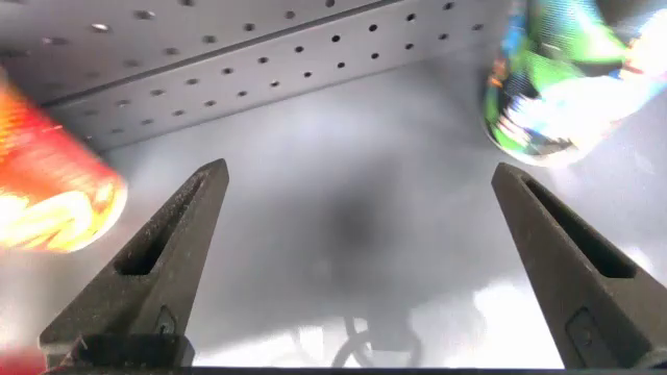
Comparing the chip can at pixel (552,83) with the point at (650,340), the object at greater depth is the chip can at pixel (552,83).
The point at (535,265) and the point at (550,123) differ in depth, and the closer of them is the point at (535,265).
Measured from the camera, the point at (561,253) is 0.085 metres away.
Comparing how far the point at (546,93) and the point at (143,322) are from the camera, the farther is the point at (546,93).
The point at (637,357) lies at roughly 0.064 metres from the camera.
